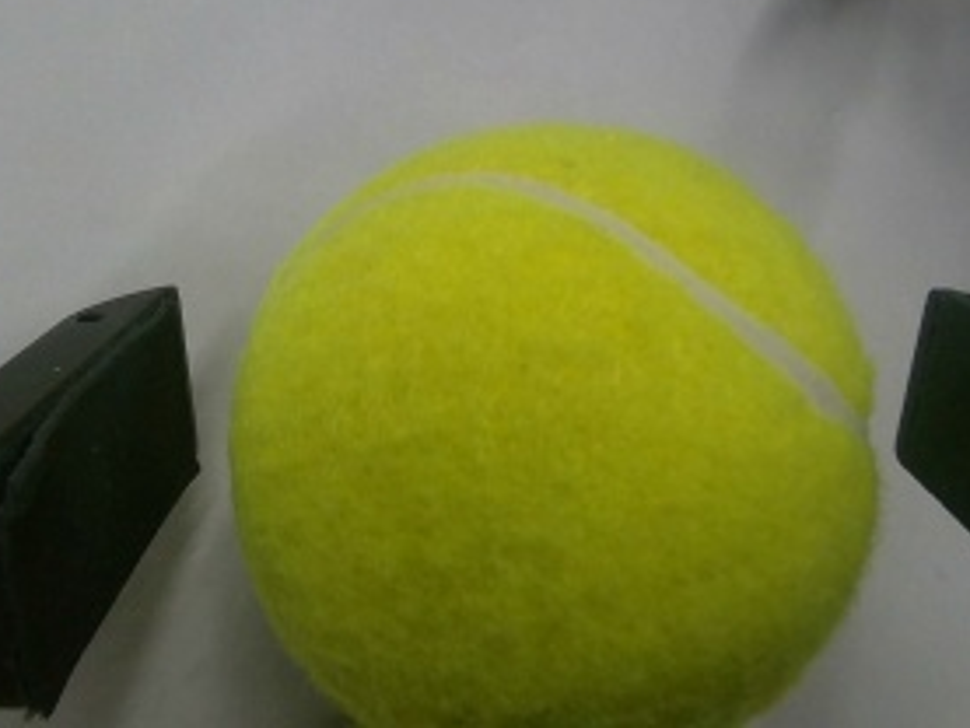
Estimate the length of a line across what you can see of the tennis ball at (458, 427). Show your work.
Physical size ≈ 5.4 cm
Edges: (232, 427), (863, 427)
Size in pixels = 863 - 232 = 631 px
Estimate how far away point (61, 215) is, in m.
0.111
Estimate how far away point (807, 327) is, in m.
0.062
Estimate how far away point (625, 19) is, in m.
0.158
